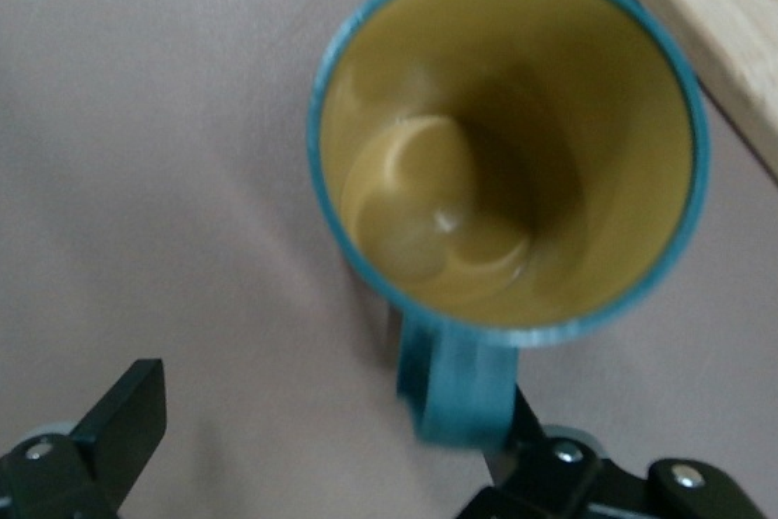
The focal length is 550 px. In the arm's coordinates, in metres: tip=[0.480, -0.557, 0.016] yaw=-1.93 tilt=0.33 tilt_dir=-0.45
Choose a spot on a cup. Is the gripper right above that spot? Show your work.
Cup: pixel (508, 139)
Spot straight below the gripper: (323, 384)
Offset right in the picture: about 0.066 m
Offset up in the picture: about 0.083 m
Picture right, in the arm's axes = (cos(yaw), sin(yaw)) = (cos(-1.93), sin(-1.93)) = (-0.352, -0.936)
Picture up, in the arm's axes = (-sin(yaw), cos(yaw)) = (0.936, -0.352)
Move = offset right * picture right + offset up * picture up = 0.066 * (-0.352, -0.936) + 0.083 * (0.936, -0.352) = (0.054, -0.091) m
Goal = tip + move = (0.480, -0.557) + (0.054, -0.091) = (0.534, -0.648) m
Length of the move = sqrt(0.054^2 + (-0.091)^2) = 0.106 m
Lined up (within 0.02 m)? 0.106 >= 0.02, so no
